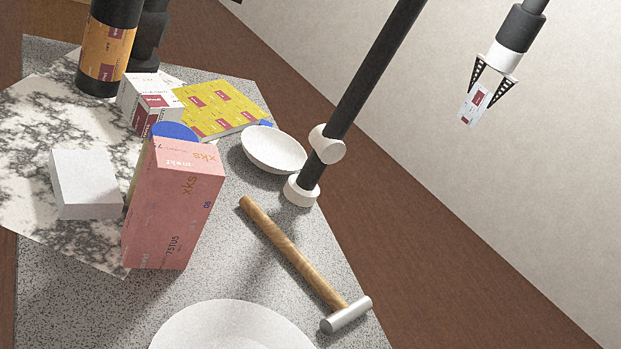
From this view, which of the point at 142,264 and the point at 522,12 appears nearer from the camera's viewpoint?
the point at 142,264

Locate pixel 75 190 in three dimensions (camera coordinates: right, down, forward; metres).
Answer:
(-0.349, 0.024, 0.789)

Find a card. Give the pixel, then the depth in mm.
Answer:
(475,105), 1112 mm

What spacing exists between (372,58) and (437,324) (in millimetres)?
1797

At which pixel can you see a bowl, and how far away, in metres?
(272, 149), 1.168 metres

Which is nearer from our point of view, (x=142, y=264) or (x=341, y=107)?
(x=142, y=264)

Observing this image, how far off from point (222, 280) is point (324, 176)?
7.044 ft

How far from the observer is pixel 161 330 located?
0.691 metres

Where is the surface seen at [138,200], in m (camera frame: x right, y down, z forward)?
(-0.237, 0.036, 0.731)

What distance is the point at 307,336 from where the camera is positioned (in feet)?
2.654

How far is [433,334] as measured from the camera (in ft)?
7.648

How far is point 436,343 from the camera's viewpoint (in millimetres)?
2294

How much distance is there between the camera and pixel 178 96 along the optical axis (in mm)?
1146

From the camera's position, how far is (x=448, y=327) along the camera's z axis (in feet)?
7.903

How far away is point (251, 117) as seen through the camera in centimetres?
121.1

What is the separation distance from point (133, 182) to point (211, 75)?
1.847 ft

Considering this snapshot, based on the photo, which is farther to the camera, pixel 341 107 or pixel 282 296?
pixel 341 107

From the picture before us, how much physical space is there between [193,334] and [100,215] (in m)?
0.242

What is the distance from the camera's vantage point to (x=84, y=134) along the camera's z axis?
948 millimetres

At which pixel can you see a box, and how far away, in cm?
[147, 101], 98.6 cm
